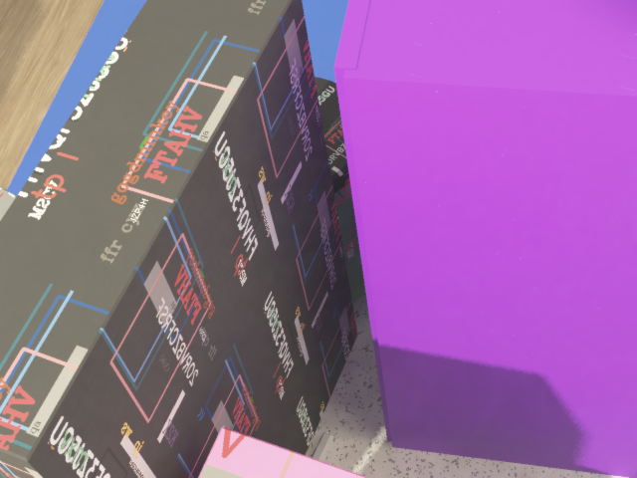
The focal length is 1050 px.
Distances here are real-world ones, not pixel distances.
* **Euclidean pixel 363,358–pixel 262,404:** 14.3 cm.
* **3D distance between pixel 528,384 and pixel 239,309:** 15.3 cm.
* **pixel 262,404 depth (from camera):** 49.9 cm.
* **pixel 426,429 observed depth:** 56.8 cm.
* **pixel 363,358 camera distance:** 63.1 cm.
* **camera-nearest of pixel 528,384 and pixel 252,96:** Pixel 252,96.
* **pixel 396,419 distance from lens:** 56.3 cm.
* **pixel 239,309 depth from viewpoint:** 43.3 cm.
